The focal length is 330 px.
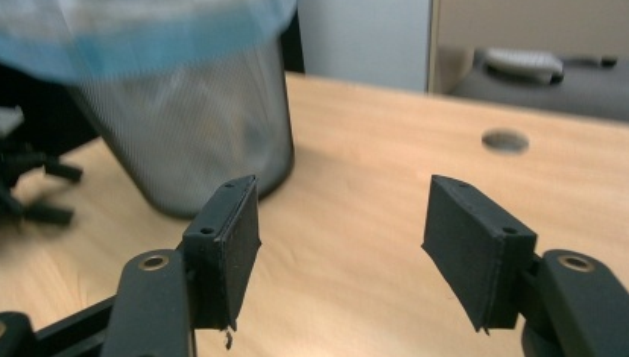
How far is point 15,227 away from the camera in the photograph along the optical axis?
0.39 m

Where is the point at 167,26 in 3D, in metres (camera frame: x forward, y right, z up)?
(0.197, -0.088, 0.091)

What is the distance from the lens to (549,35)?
3.875 feet

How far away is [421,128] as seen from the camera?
0.43 meters

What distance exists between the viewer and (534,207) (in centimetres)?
29.5

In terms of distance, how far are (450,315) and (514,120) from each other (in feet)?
0.96

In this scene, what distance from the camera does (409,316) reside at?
0.23 meters

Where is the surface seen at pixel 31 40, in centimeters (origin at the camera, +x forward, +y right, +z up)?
(19.7, -17.0, 8.3)

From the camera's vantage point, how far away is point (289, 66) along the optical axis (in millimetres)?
1593

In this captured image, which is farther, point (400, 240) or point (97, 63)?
point (400, 240)

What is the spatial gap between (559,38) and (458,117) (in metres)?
1.09

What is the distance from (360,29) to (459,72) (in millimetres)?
609

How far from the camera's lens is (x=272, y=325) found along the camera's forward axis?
0.24m

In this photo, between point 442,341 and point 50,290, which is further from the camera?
point 50,290

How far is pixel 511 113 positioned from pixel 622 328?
1.463ft

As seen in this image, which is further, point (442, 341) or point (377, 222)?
point (377, 222)

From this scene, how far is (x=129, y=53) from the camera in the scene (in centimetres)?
20.3

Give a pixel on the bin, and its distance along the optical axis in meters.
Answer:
(199,132), 0.292 meters
